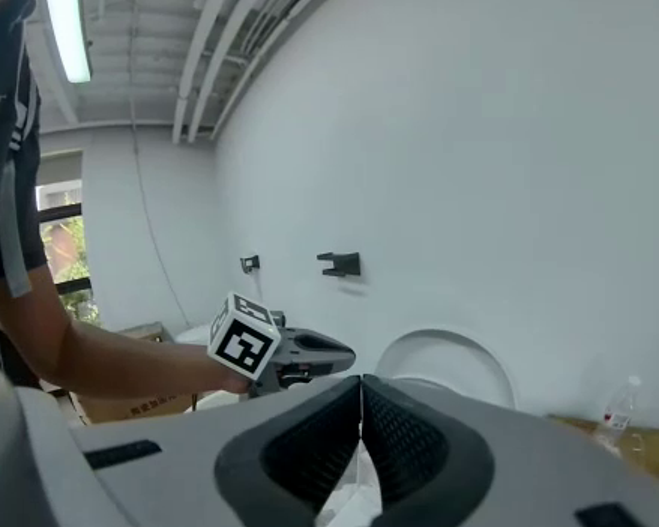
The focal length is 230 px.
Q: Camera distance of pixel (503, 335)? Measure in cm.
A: about 49.3 cm
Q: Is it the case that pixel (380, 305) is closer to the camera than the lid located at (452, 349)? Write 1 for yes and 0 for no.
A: 0
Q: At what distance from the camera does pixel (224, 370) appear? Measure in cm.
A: about 27.7 cm
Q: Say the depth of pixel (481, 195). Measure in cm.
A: about 49.4 cm
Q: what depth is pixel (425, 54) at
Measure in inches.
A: about 20.2 in
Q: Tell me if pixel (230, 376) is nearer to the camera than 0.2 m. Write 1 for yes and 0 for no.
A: 0
